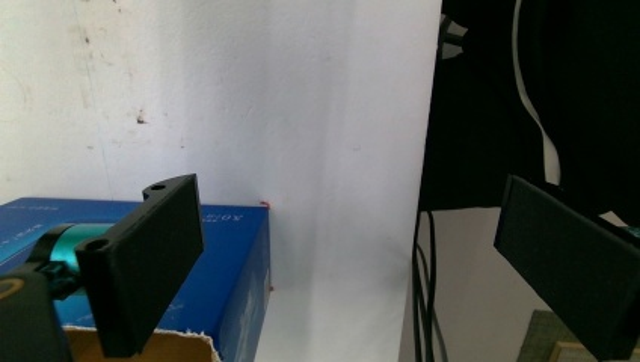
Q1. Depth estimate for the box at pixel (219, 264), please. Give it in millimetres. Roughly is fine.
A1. 222

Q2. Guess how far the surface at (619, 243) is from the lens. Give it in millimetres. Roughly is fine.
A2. 63

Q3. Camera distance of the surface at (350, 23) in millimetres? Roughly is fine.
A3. 269

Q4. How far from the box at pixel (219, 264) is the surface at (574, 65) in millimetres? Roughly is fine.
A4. 367

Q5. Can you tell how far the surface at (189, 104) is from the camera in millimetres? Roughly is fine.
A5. 291

